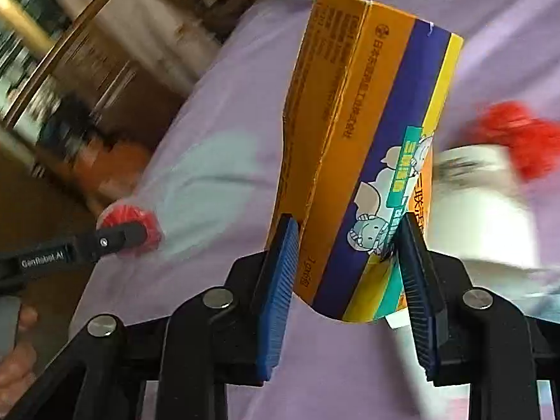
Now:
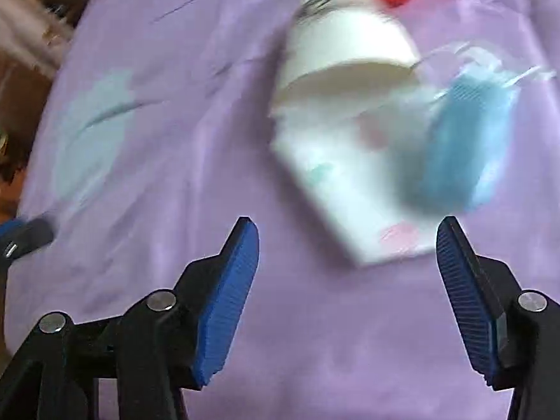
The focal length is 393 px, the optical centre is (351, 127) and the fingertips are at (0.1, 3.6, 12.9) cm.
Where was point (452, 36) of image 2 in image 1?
out of view
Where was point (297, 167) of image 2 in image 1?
[397, 325]
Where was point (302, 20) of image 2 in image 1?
[437, 184]
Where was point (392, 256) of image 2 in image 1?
out of view
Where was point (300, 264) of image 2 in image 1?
[374, 398]
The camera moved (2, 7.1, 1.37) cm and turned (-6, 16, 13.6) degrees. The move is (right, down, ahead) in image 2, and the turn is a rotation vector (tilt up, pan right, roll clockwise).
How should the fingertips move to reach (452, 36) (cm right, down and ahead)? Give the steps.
Match in image 1: out of view, so can't triangulate
Depth by eye ≈ 23.4 cm
Right of the camera ≈ 6.3 cm
Down from the camera ≈ -5.7 cm
Offset = (right, down, depth) - fingertips = (6.3, -5.7, 23.4) - (0.1, 3.6, 12.9) = (6.2, -9.3, 10.5) cm
Would the fingertips close on that exact spot? no
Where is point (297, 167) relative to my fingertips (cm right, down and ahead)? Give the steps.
Match in image 1: (397, 325)
Lens distortion: too large to triangulate
Depth by eye ≈ 21.8 cm
Right of the camera = (x - centre x) * depth / focal length = (297 - 351) * 21.8 / 393 = -3.0 cm
Down from the camera = (y - centre y) * depth / focal length = (167 - 127) * 21.8 / 393 = 2.2 cm
Offset = (right, down, depth) - fingertips = (-3.0, 2.2, 21.8) - (0.1, 3.6, 12.9) = (-3.1, -1.4, 8.9) cm
Would the fingertips close on that exact spot? no
